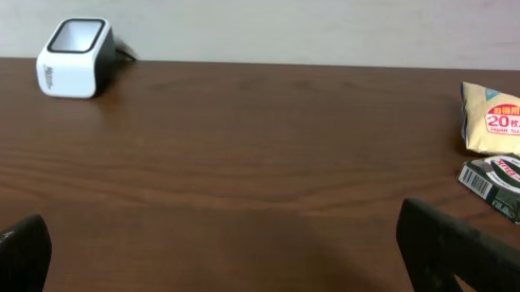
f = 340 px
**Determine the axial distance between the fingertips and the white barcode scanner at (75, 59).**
Around 0.397 metres

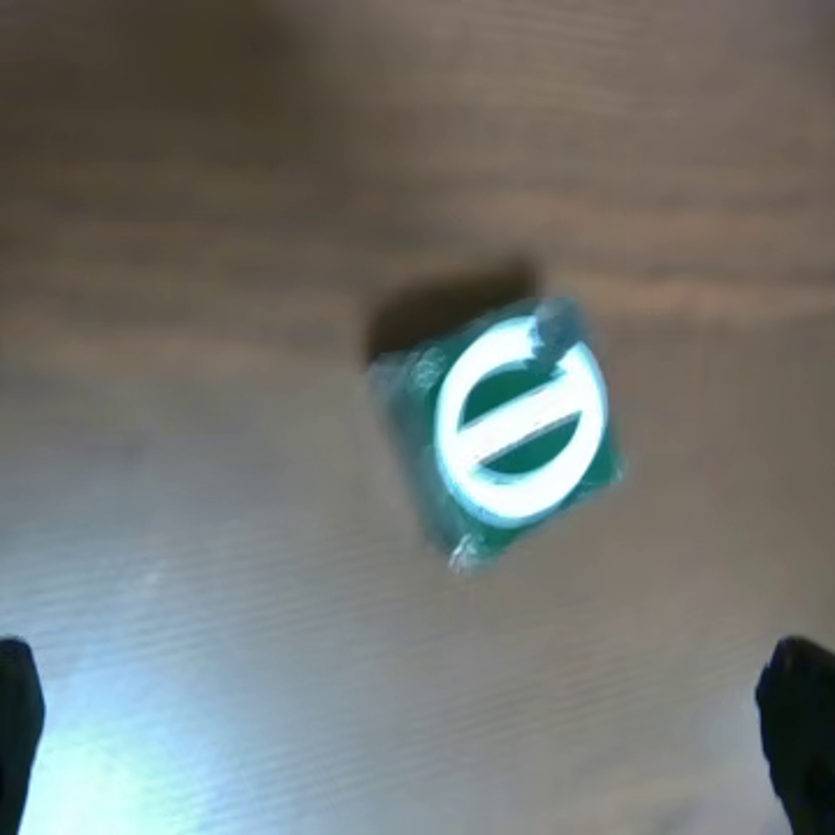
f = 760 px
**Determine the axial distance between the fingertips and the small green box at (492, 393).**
Around 0.128 metres

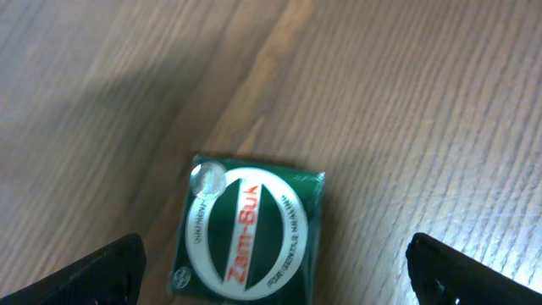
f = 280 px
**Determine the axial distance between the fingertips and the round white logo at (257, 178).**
Around 0.036 metres

